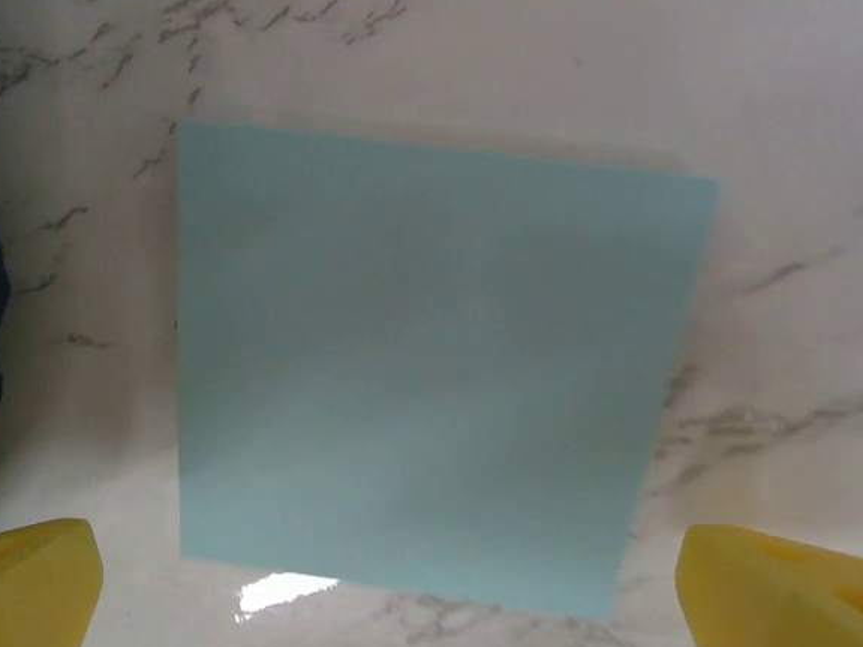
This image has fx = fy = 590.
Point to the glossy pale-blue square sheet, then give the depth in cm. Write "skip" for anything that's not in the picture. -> (430, 366), 9.8 cm
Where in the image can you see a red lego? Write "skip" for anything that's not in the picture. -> skip
